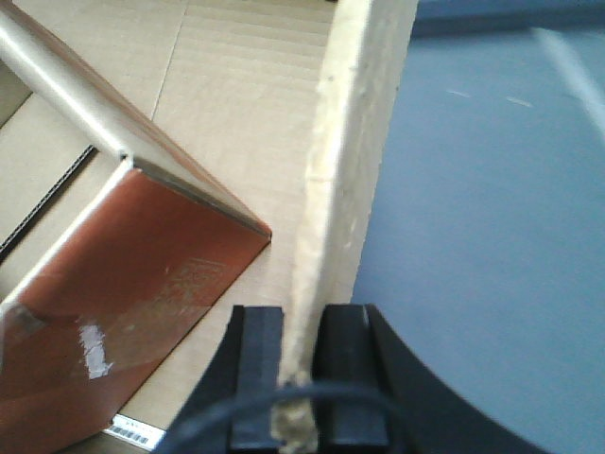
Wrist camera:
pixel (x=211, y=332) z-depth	0.267 meters.
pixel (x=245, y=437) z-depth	0.075 meters.
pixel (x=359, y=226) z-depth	0.149 meters.
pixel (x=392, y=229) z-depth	0.630 meters.
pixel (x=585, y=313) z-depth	0.526 meters.
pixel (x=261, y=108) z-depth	0.304 meters.
